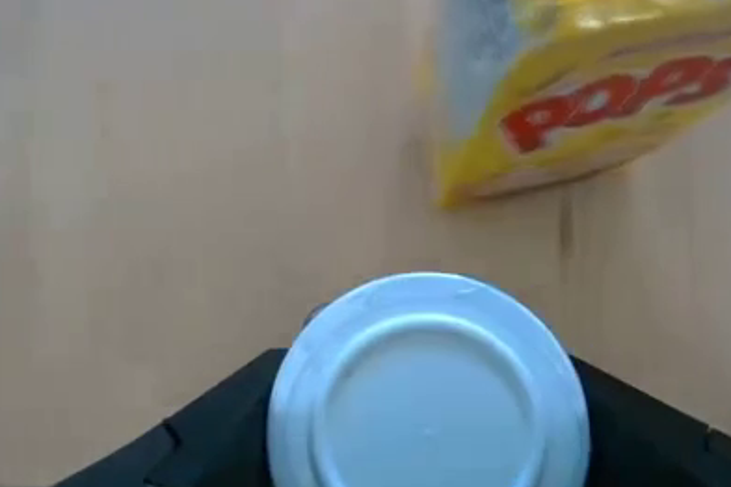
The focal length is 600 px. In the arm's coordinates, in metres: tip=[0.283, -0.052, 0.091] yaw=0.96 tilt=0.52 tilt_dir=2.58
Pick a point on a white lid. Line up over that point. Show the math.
White lid: pixel (428, 432)
Where the gripper would land: (412, 376)
Offset right in the image ≈ 0.001 m
Offset up in the image ≈ -0.007 m
Image right, in the arm's axes = (cos(yaw), sin(yaw)) = (cos(0.96), sin(0.96)) = (0.574, 0.819)
Image up, in the arm's axes = (-sin(yaw), cos(yaw)) = (-0.819, 0.574)
Move = offset right × image right + offset up × image up = 0.001 × (0.574, 0.819) + (-0.007) × (-0.819, 0.574) = (0.006, -0.003) m
Goal = tip + move = (0.283, -0.052) + (0.006, -0.003) = (0.289, -0.055) m
Distance to move = √(0.006² + (-0.003)²) = 0.007 m
Lined up before moving (within 0.02 m)? 0.007 < 0.02, so yes
